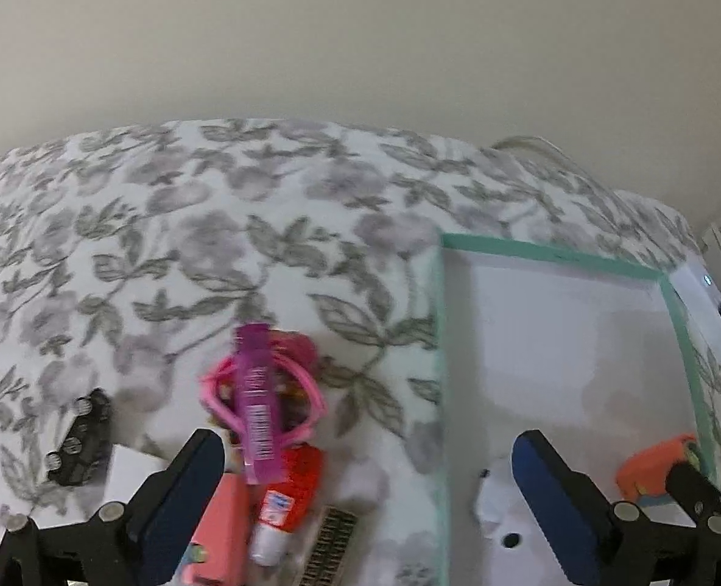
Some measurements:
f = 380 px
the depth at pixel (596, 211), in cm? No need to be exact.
~35 cm.
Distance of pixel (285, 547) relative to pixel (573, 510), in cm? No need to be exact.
~17 cm.
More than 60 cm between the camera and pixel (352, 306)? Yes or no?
No.
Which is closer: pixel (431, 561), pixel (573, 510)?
Pixel (573, 510).
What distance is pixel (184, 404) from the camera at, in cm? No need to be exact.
~22 cm.
